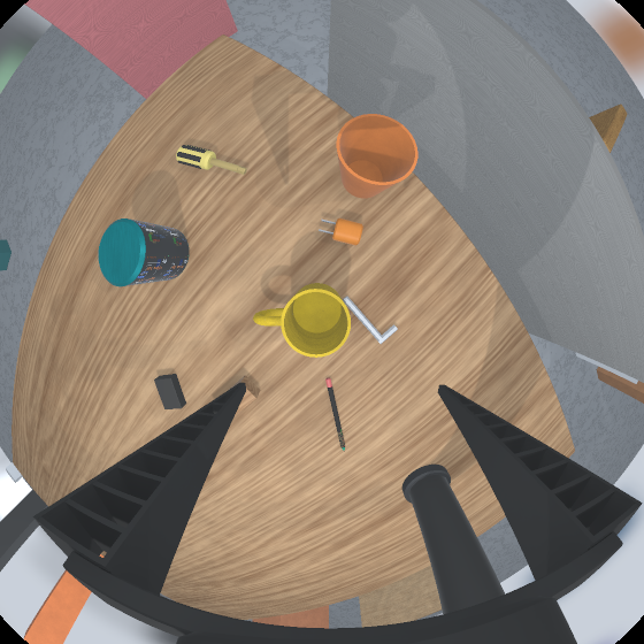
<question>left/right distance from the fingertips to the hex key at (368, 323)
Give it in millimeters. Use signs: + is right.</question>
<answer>+43</answer>
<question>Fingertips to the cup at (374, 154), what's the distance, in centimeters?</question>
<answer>28.5</answer>
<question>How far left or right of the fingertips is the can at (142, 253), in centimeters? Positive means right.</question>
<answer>-19.5</answer>
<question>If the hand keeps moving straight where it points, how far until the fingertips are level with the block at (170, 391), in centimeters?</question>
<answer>18.6</answer>
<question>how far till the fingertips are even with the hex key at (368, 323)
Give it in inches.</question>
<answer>8.2</answer>
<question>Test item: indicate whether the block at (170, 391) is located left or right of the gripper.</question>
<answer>left</answer>
